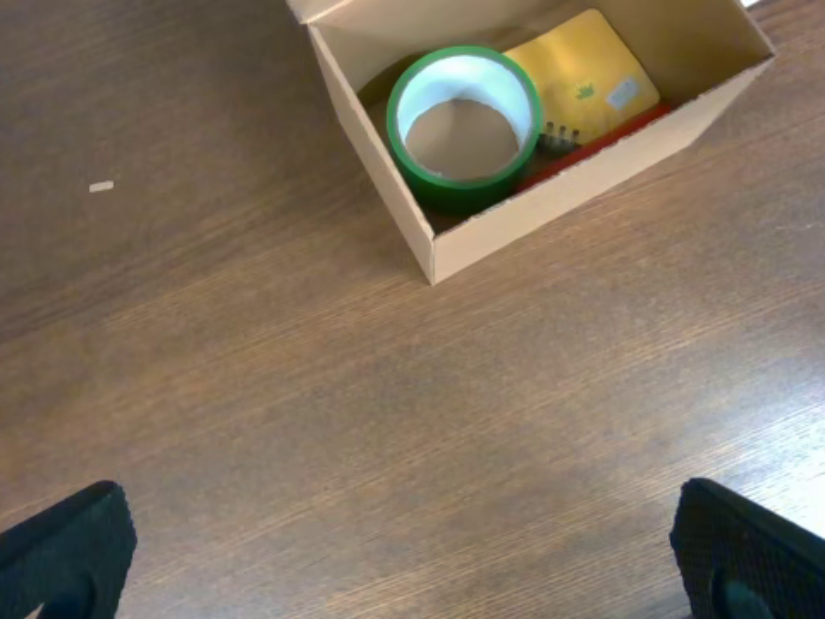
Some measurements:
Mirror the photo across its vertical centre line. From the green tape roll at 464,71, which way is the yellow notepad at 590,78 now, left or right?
left

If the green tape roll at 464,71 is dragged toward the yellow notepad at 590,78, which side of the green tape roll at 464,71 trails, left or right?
left

